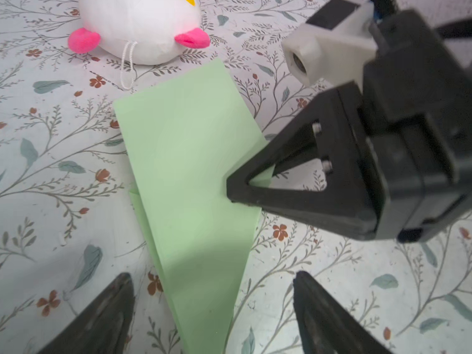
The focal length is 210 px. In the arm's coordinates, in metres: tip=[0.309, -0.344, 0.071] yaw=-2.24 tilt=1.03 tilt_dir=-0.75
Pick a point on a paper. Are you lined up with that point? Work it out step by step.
Paper: pixel (191, 132)
Spot straight below the gripper: (204, 291)
Gap right in the image ≈ -0.015 m
Gap up in the image ≈ 0.099 m
Image right, in the arm's axes = (cos(yaw), sin(yaw)) = (cos(-2.24), sin(-2.24)) = (-0.620, -0.784)
Image up, in the arm's axes = (-sin(yaw), cos(yaw)) = (0.784, -0.620)
Move = gap right × image right + gap up × image up = -0.015 × (-0.620, -0.784) + 0.099 × (0.784, -0.620) = (0.087, -0.050) m
New position = tip + move = (0.309, -0.344) + (0.087, -0.050) = (0.396, -0.394) m
Distance to move = √(0.087² + (-0.050)²) = 0.100 m
Lined up (within 0.02 m)? 0.100 ≥ 0.02, so no
